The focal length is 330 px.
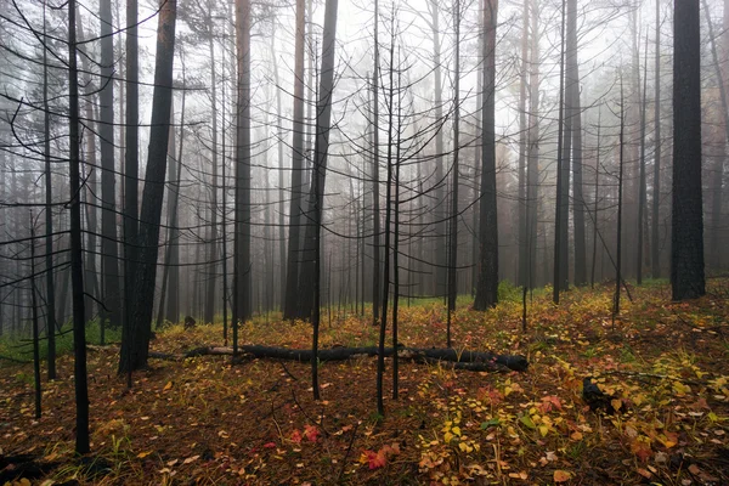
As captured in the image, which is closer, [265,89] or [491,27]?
[491,27]

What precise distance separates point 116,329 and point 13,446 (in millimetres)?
7179

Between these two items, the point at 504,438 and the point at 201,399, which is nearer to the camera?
the point at 504,438

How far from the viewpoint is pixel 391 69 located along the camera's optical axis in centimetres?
361

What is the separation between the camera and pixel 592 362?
4.48 meters

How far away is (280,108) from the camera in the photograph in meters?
19.5

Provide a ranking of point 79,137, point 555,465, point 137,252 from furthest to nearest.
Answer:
point 137,252
point 79,137
point 555,465

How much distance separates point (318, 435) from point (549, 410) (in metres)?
2.42

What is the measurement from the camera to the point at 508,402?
12.4ft

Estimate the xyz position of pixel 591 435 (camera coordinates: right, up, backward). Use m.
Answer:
(2.04, -1.74, -3.01)

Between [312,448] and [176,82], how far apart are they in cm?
1408

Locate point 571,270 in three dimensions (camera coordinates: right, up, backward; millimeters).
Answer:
(17330, -2287, -27891)

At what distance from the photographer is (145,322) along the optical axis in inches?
235

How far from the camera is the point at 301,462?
3.20 m

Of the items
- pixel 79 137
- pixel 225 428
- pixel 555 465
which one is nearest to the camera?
pixel 555 465

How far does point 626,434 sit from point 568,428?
17.4 inches

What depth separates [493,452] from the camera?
3.01 metres

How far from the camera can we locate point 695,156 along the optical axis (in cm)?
636

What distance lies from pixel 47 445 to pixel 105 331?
748 cm

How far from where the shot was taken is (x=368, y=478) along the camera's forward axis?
290 centimetres

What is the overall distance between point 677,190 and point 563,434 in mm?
6107

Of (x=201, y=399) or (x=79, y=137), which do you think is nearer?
(x=79, y=137)

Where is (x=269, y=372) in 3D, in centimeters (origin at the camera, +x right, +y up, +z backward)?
(-159, -215, -555)
